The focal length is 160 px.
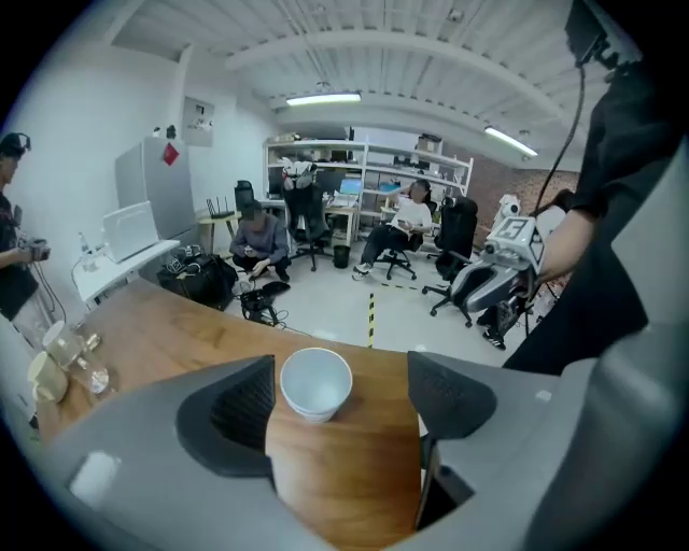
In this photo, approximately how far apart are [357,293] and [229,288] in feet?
4.235

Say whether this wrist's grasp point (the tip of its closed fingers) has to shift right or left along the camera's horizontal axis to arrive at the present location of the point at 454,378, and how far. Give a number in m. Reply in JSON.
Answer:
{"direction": "right", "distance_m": 0.038}

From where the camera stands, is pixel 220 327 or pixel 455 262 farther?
pixel 455 262

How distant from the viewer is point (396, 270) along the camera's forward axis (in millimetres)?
2107

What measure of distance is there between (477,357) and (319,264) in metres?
2.005

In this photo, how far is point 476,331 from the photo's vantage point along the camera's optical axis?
1234 millimetres

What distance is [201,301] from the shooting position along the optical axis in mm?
1018

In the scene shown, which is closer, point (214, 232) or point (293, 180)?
point (293, 180)

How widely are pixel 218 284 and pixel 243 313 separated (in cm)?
34.1

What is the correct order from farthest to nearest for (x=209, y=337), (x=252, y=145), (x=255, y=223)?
(x=252, y=145)
(x=255, y=223)
(x=209, y=337)

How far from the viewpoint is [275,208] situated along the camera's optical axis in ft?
8.926

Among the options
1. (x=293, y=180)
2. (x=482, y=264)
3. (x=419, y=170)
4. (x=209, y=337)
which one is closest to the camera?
(x=482, y=264)

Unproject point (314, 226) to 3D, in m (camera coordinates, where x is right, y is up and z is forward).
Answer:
(-0.340, 0.547, 1.856)

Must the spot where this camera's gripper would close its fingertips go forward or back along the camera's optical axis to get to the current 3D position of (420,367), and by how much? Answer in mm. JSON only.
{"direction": "back", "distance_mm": 37}

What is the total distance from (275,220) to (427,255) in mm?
2422

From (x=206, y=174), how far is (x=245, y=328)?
7.553 feet

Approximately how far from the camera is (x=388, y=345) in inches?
44.63

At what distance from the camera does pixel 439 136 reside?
234.2 cm

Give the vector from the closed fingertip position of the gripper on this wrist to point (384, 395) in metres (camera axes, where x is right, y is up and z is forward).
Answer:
(0.058, -0.145, 0.109)

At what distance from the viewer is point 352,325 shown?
51.12 inches

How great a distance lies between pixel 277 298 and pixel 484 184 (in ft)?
16.359

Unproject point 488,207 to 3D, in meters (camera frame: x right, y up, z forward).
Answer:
(3.575, 1.622, 3.045)

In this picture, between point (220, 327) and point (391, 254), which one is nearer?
point (220, 327)

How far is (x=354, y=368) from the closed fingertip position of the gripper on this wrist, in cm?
19.1

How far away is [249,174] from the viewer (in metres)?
2.321

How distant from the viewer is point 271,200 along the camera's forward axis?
101.17 inches

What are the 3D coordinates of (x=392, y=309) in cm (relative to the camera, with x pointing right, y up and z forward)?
(46.5, -35.2, 148.3)
